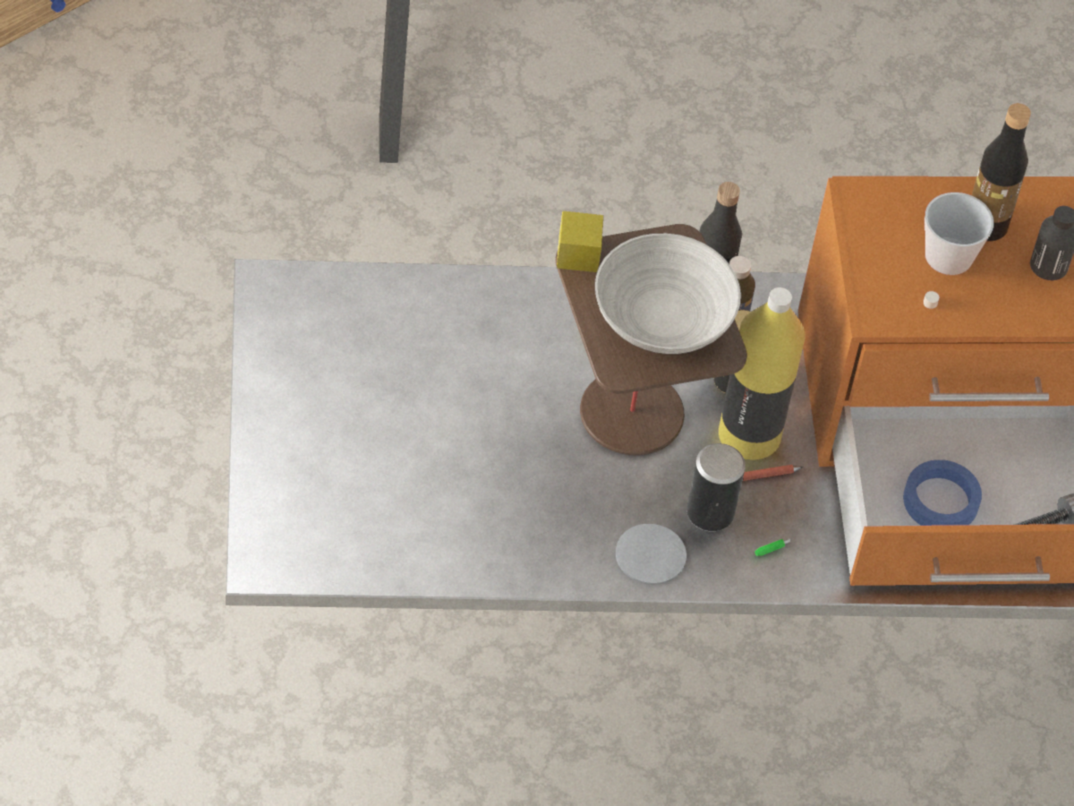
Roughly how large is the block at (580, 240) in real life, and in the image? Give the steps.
Actual span ≈ 7.6 cm
Edge pixels: (577, 270), (583, 213)
Span in the image = √((583 - 577)² + (270 - 213)²) = 57 px
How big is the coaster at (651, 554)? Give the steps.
Actual span ≈ 9.5 cm
Edge pixels: (616, 554), (686, 554)
Span in the image = 686 - 616 = 70 px
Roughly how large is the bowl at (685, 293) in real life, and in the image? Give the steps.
Actual span ≈ 19.1 cm
Edge pixels: (596, 293), (740, 293)
Span in the image = 740 - 596 = 144 px
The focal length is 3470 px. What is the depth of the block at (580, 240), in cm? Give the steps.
Depth = focal length × actual span / span in the image = 3470 × 7.6 / 57 = 462.7 cm
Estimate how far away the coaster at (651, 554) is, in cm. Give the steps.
Depth = focal length × actual span / span in the image = 3470 × 9.5 / 70 = 470.9 cm
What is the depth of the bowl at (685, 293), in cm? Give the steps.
Depth = focal length × actual span / span in the image = 3470 × 19.1 / 144 = 460.3 cm
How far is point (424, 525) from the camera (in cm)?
467.5
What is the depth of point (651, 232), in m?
4.689
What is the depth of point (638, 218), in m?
6.169
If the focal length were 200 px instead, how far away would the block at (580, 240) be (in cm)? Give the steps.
Depth = focal length × actual span / span in the image = 200 × 7.6 / 57 = 26.7 cm
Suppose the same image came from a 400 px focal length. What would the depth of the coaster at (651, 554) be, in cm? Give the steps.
Depth = focal length × actual span / span in the image = 400 × 9.5 / 70 = 54.3 cm
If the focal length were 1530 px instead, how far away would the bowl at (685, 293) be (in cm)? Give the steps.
Depth = focal length × actual span / span in the image = 1530 × 19.1 / 144 = 202.9 cm
